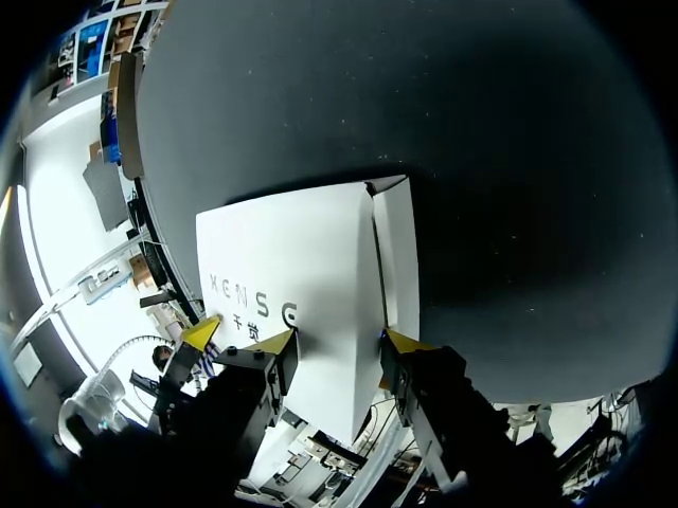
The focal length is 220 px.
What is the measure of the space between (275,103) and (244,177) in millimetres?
77

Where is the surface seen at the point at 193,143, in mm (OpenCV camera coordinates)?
(-189, -142, 211)

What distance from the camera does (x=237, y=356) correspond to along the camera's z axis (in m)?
0.07

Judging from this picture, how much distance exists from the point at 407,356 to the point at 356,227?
2.14 inches

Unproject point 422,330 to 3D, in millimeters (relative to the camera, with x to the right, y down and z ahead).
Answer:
(57, 54, 145)

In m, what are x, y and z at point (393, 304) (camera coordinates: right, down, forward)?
(0.024, 0.023, 0.099)

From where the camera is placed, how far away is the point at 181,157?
246 millimetres

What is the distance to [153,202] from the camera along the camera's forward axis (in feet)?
1.59

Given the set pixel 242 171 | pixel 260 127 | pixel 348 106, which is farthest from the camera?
pixel 242 171

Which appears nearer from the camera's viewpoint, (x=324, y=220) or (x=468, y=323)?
(x=324, y=220)

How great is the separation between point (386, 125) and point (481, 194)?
2.33 inches

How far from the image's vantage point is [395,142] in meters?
0.10

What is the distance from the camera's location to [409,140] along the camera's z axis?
0.320 ft

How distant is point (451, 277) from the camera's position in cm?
11.7

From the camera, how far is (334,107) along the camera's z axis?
109mm

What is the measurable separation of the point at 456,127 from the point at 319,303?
0.10 metres

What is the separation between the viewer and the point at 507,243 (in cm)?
9.0

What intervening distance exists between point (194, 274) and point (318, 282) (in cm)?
47.3

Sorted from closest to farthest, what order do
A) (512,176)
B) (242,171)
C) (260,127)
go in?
(512,176), (260,127), (242,171)

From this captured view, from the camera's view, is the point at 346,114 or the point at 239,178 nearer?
the point at 346,114

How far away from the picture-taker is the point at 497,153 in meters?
0.08

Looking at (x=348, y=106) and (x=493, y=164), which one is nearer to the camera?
(x=493, y=164)

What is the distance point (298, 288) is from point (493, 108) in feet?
0.42
